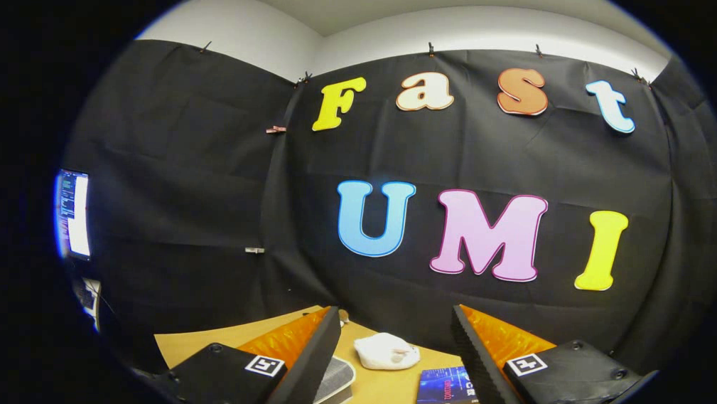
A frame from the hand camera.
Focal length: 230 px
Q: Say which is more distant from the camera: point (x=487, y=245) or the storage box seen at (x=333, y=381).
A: That would be point (x=487, y=245).
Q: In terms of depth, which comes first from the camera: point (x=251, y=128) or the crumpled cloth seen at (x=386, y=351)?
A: The crumpled cloth seen at (x=386, y=351), it seems.
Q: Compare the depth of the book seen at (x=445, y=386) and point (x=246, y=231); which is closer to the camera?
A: The book seen at (x=445, y=386), it seems.
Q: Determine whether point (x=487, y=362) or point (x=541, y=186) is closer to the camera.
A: Pretty sure it's point (x=487, y=362).
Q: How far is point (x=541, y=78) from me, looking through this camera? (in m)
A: I'd say 0.582 metres.
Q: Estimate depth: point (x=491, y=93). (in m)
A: Maybe 0.692 metres.
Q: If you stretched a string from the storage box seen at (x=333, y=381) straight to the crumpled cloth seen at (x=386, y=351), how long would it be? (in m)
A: Approximately 0.214 metres.
